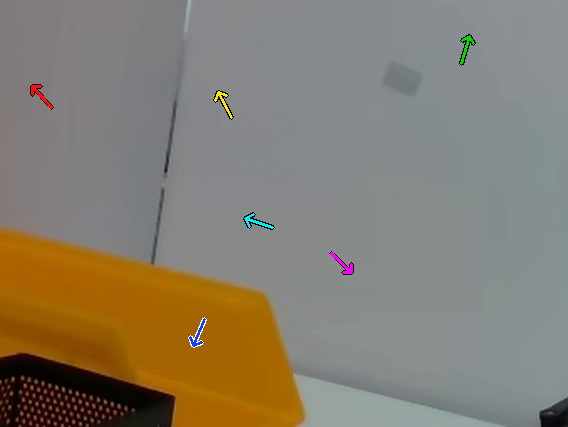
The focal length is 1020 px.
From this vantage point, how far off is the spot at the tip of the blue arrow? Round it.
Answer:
The depth of the spot at the tip of the blue arrow is 56 cm.
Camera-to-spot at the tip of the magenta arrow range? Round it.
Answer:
The depth of the spot at the tip of the magenta arrow is 86 cm.
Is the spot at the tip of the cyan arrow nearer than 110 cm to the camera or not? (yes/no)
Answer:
Yes
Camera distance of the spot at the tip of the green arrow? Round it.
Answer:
Relative to the camera, the spot at the tip of the green arrow sits at a depth of 82 cm.
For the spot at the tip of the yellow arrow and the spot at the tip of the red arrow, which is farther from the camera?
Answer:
As for the spot at the tip of the yellow arrow and the spot at the tip of the red arrow, the farther away is the spot at the tip of the yellow arrow.
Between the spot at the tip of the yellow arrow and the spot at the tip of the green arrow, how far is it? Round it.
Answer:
The Euclidean distance from the spot at the tip of the green arrow to the spot at the tip of the yellow arrow measures 22 cm.
